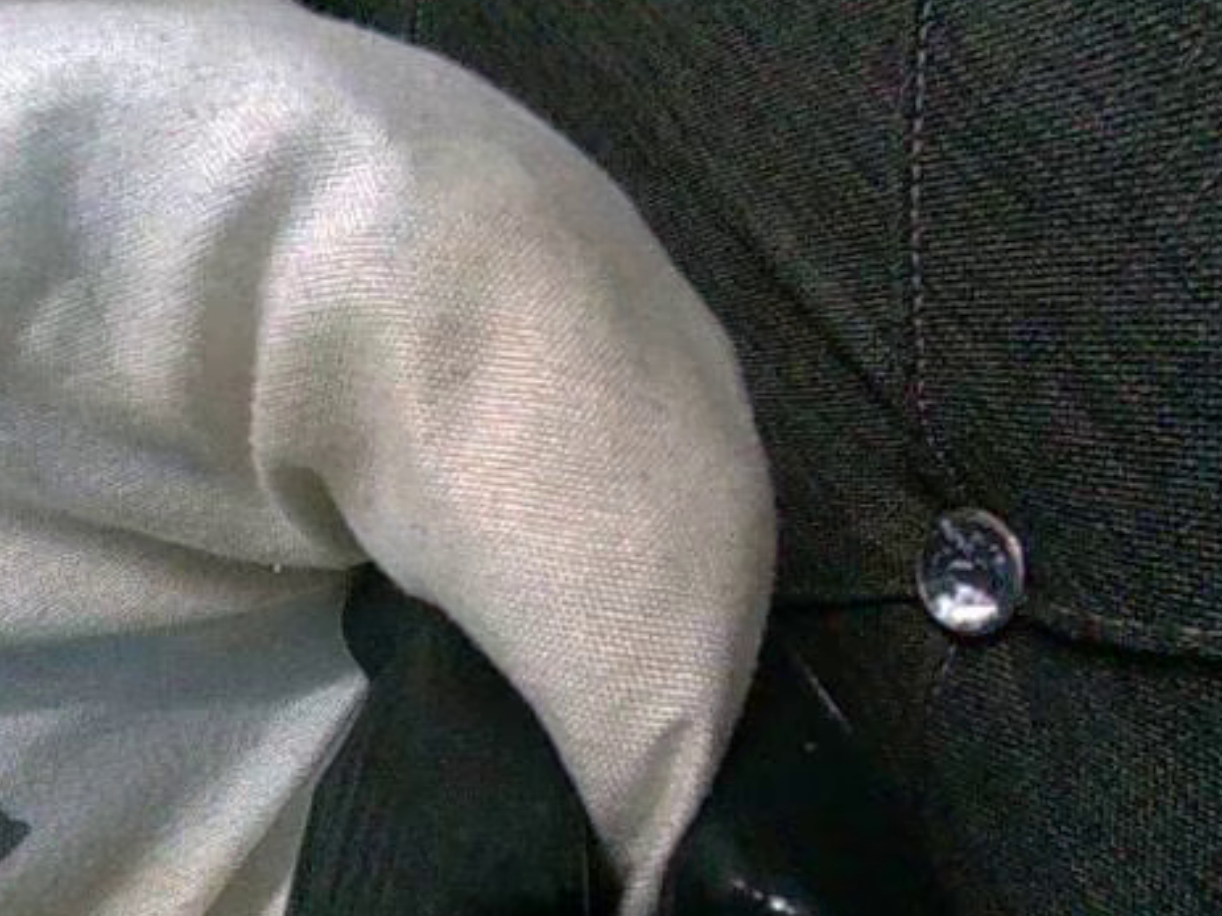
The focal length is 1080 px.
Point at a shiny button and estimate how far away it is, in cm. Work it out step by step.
Location: (967, 574)
Edge pixels: (971, 508), (971, 637)
Size in pixels = 637 - 508 = 129 px
Actual size ≈ 1.4 cm
Depth = focal length * actual size / size in pixels = 1080 * 1.4 / 129 = 11.7 cm
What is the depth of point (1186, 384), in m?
0.091
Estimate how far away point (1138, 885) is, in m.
0.104
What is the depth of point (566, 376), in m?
0.062
